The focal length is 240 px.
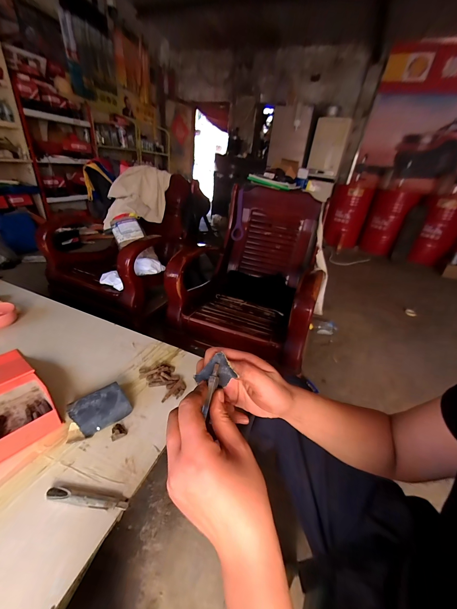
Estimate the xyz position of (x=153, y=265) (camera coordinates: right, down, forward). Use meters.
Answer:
(-0.428, -0.225, 1.401)

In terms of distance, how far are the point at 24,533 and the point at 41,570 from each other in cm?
6.2

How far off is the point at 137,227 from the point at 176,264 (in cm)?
57.1

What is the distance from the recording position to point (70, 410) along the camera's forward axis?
1.726 ft

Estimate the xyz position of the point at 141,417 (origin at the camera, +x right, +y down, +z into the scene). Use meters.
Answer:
(-0.202, 0.261, 0.565)

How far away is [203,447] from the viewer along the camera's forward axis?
190 mm

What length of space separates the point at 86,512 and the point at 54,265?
137.2 cm

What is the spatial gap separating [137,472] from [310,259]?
131.2cm

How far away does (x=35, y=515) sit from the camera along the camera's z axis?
1.302 ft

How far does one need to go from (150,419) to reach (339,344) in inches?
52.43

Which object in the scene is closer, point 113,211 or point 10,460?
point 10,460

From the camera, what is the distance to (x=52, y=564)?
359 mm

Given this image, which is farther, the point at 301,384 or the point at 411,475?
the point at 301,384

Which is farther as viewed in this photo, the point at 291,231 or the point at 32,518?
the point at 291,231

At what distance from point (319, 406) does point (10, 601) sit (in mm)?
489

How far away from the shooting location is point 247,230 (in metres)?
1.467

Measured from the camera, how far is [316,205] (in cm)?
136.2

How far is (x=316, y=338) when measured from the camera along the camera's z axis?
5.294 feet

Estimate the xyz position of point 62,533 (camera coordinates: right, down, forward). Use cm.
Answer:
(-26.2, 36.4, 38.7)

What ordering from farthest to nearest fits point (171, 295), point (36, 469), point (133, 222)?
1. point (133, 222)
2. point (171, 295)
3. point (36, 469)

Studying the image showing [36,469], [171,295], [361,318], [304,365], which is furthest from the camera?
[361,318]

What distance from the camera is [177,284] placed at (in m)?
1.150

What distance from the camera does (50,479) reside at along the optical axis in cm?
44.0
